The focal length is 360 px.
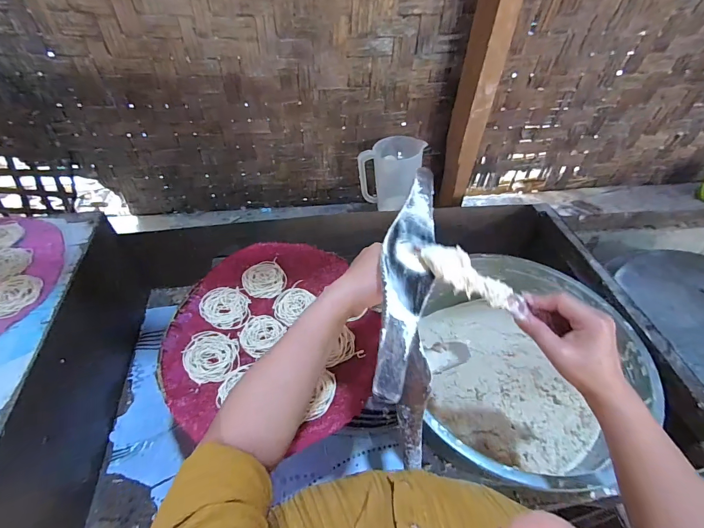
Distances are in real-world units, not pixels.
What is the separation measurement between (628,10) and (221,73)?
805mm

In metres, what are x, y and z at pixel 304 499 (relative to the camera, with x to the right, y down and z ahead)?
(-0.045, 0.223, 0.345)

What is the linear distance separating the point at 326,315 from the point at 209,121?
0.582m

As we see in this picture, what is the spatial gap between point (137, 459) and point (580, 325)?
2.300 ft

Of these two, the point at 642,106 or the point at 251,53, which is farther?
the point at 642,106

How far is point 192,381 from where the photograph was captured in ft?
1.661

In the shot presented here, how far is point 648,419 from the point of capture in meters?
0.344

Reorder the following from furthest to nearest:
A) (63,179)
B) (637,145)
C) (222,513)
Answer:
(637,145) > (63,179) > (222,513)

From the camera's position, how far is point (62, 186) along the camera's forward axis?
766mm

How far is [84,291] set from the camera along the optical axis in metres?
0.615

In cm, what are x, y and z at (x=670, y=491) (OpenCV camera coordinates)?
(28.1, 20.1, 32.2)

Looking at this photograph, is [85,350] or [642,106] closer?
[85,350]

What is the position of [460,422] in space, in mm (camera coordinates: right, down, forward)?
(184, 269, 618)

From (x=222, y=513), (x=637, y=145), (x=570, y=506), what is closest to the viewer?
(x=222, y=513)

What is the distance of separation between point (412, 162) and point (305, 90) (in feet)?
0.898

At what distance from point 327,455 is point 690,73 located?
3.713 ft

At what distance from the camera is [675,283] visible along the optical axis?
79.1 centimetres

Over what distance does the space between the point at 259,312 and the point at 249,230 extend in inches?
14.83

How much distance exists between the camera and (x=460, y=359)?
0.472 m

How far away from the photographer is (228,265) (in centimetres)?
64.3

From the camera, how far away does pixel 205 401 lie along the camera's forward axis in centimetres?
48.9

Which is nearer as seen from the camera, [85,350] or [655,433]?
[655,433]

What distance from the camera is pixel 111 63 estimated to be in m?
0.658
